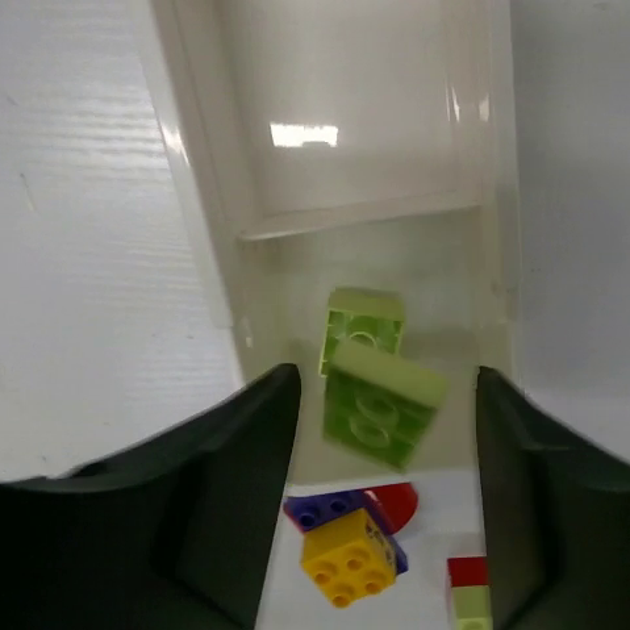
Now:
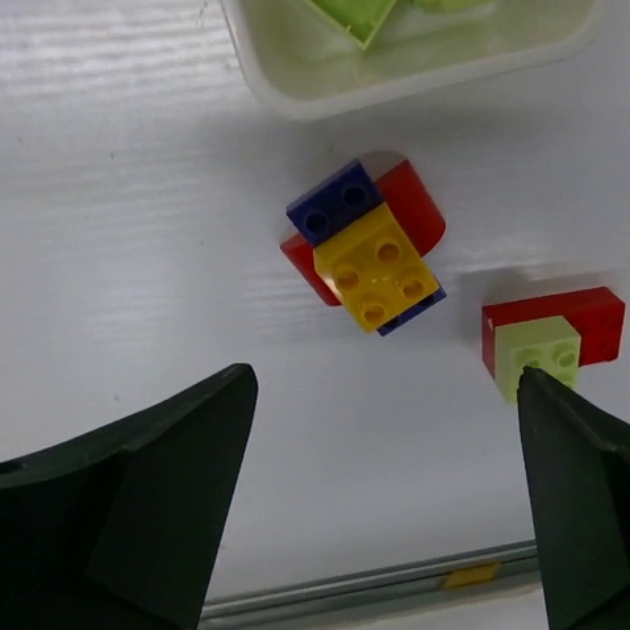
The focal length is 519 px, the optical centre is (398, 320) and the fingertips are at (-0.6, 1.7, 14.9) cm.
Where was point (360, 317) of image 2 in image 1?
[332, 601]
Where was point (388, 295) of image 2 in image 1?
[354, 585]
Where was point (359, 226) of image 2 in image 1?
[339, 526]
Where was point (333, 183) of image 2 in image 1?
[326, 496]
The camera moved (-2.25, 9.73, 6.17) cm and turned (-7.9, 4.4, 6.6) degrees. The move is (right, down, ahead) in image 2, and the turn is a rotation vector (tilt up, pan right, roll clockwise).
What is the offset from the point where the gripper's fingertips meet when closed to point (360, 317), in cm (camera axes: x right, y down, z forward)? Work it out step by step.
Same point in image 1: (332, 601)
Lens distortion: small
Corrected for the turn = (332, 601) rotated by (7.9, -4.4, -6.6) degrees = (324, 524)
Disparity in y = 524 − 317 = 207 px
Pixels from centre = 524 − 320 = 204 px
Depth = (focal length × move down − pixels from centre × move ahead) ÷ disparity = (519 × 9.73 − 204 × 6.17) ÷ 207 = (5049.87 − 1258.68) ÷ 207 = 3791.19 ÷ 207 = 18.3 cm
Right of the camera = (x − centre x) × depth ÷ focal length = (360 − 398) × 18.3 ÷ 519 = -1.3 cm
Down from the camera = (y − centre y) × depth ÷ focal length = (317 − 320) × 18.3 ÷ 519 = -0.1 cm
Offset = (right, down, depth) − fingertips = (-1.3, -0.1, 18.3) − (-0.6, 1.7, 14.9) = (-0.7, -1.8, 3.4) cm
Would the fingertips close on that exact spot? no
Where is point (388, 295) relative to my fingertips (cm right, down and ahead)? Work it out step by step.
Same point in image 1: (354, 585)
Lens distortion: small
Corrected for the turn = (354, 585) rotated by (7.9, -4.4, -6.6) degrees = (343, 507)
Disparity in y = 507 − 295 = 212 px
Pixels from centre = 507 − 320 = 187 px
Depth = (focal length × move down − pixels from centre × move ahead) ÷ disparity = (519 × 9.73 − 187 × 6.17) ÷ 212 = (5049.87 − 1153.79) ÷ 212 = 3896.08 ÷ 212 = 18.4 cm
Right of the camera = (x − centre x) × depth ÷ focal length = (388 − 398) × 18.4 ÷ 519 = -0.4 cm
Down from the camera = (y − centre y) × depth ÷ focal length = (295 − 320) × 18.4 ÷ 519 = -0.9 cm
Offset = (right, down, depth) − fingertips = (-0.4, -0.9, 18.4) − (-0.6, 1.7, 14.9) = (0.2, -2.6, 3.5) cm
Would the fingertips close on that exact spot? no
